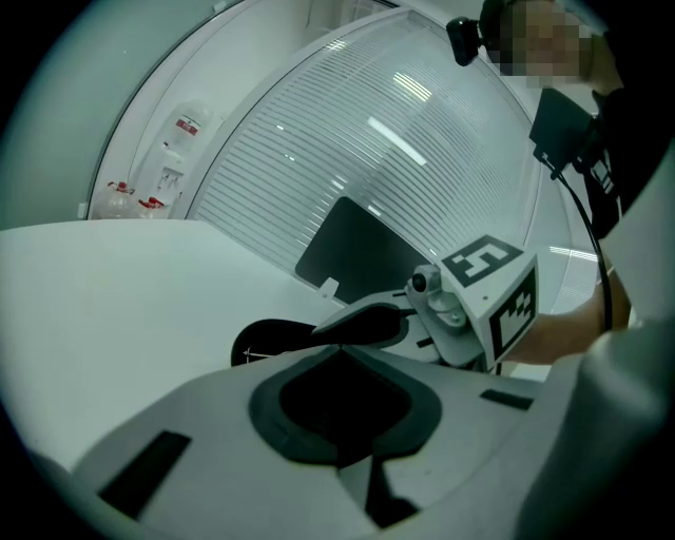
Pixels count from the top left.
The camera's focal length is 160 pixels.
How far off is the surface at x=345, y=237 from whoever took this picture? Round it.
0.39 m
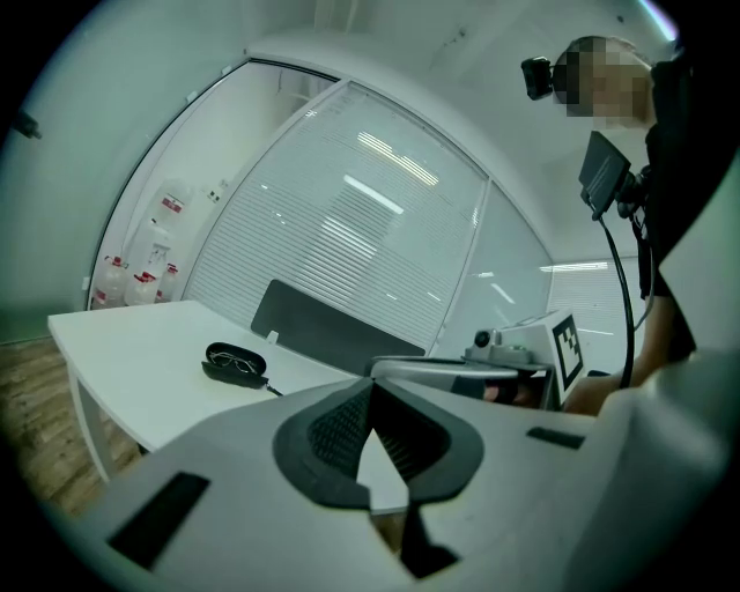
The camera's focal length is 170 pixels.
How far off is the surface at x=380, y=328 from whoever took this picture? Round it.
0.79 m
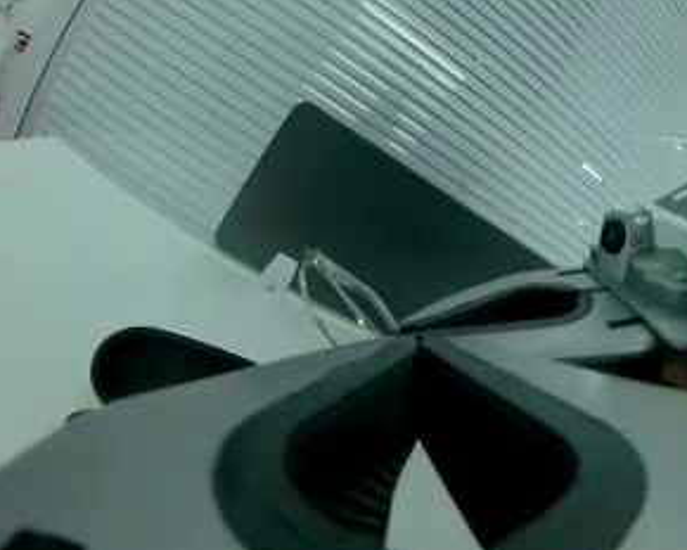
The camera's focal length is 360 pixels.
How far off is the surface at x=145, y=337 from whoever took this picture? Round it.
0.27 m
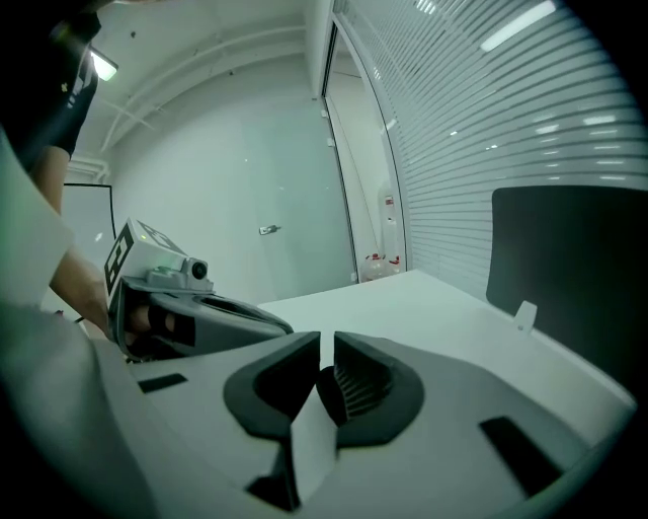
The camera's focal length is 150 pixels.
How far off is the surface at x=248, y=150 from whoever took this picture? Round it.
1.21 m
